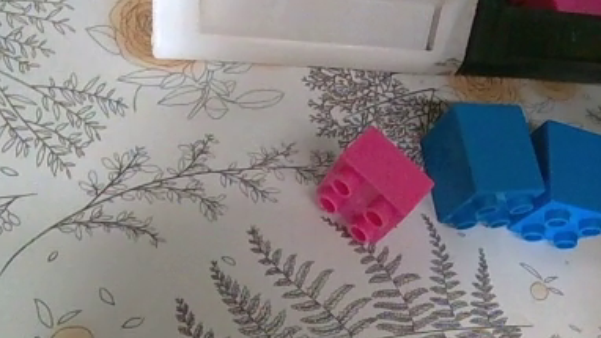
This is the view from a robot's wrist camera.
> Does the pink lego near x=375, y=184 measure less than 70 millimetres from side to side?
yep
